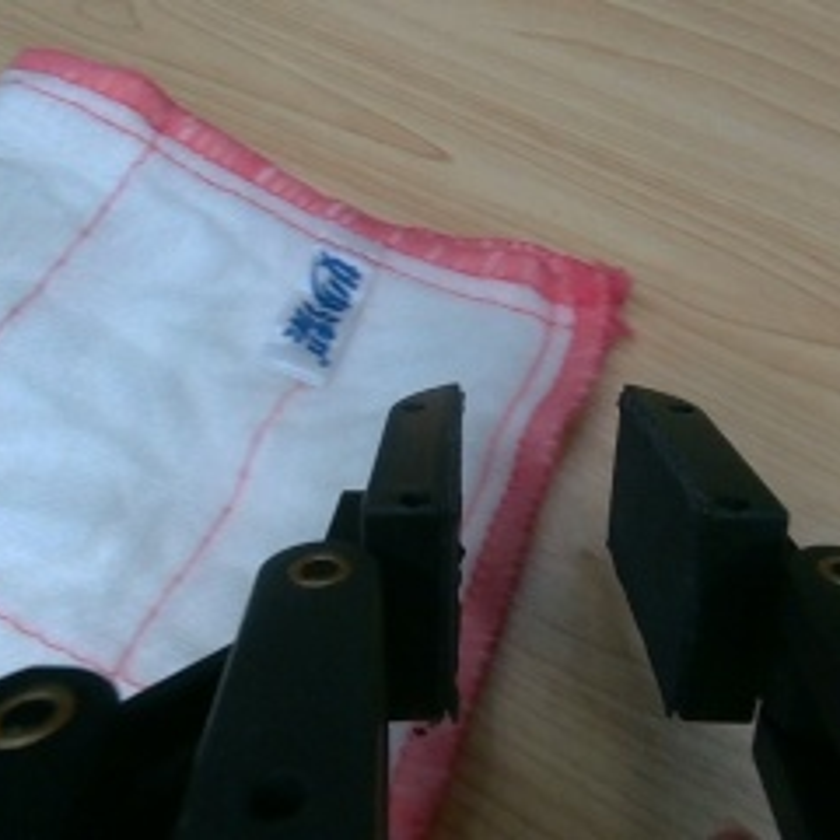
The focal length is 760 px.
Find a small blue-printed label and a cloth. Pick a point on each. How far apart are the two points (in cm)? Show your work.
Small blue-printed label: at (323, 306), depth: about 14.3 cm
Cloth: at (15, 502), depth: about 12.3 cm
Difference in the image plane: about 5.8 cm
Depth difference = 14.3 - 12.3 = 2.0 cm
Total distance = sqrt(difference in the image plane^2 + depth difference^2) = sqrt(5.8^2 + 2.0^2) = 6.1 cm
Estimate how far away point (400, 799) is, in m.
0.108
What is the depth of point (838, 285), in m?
0.152
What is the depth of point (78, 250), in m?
0.141
